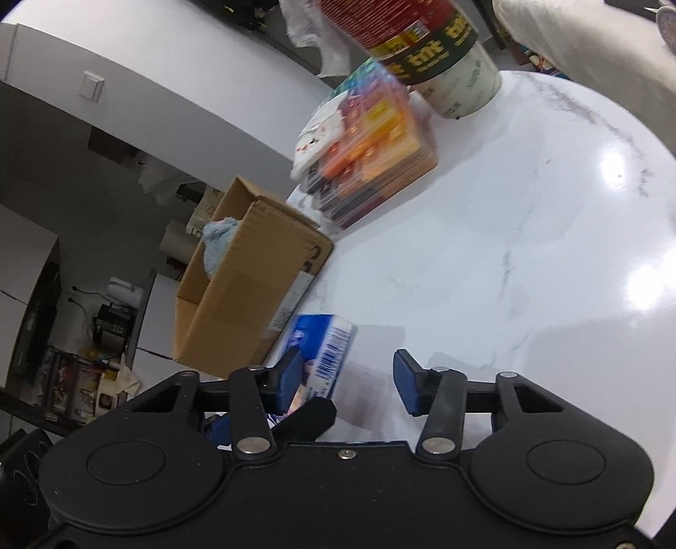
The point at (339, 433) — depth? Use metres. 0.227 m
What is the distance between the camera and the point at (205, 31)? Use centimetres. 92.5 cm
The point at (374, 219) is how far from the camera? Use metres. 0.302 m
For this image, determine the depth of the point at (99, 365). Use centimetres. 140.0 cm
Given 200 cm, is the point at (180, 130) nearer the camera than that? yes
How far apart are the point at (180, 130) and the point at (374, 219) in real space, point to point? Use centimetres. 80.9 cm
